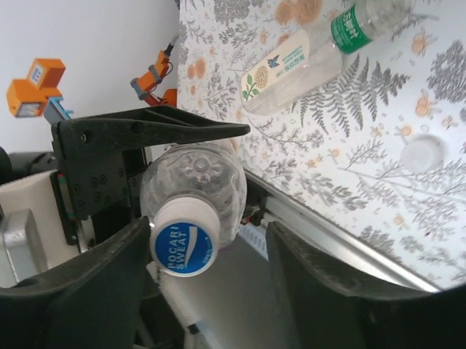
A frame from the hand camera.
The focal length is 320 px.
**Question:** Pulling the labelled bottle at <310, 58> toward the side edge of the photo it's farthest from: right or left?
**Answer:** left

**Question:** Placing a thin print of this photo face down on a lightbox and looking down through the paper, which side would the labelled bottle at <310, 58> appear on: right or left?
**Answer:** left

